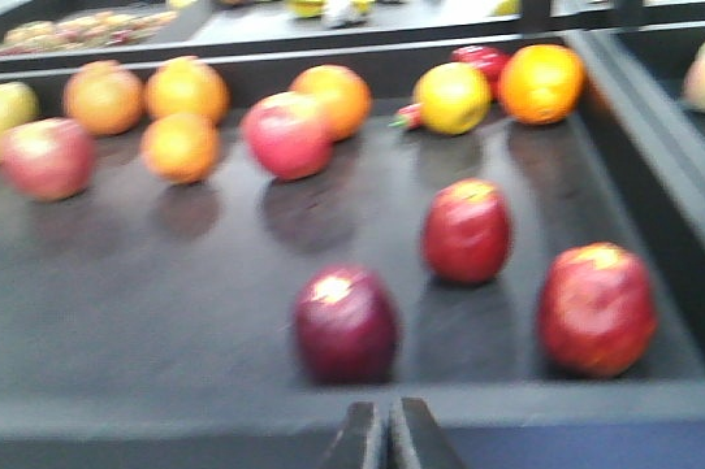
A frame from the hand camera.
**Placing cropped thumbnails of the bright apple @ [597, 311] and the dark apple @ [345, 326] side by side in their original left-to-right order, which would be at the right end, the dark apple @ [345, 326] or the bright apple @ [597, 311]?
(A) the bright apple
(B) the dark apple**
(A) the bright apple

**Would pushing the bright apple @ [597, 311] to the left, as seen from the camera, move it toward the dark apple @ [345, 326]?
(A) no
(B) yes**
(B) yes

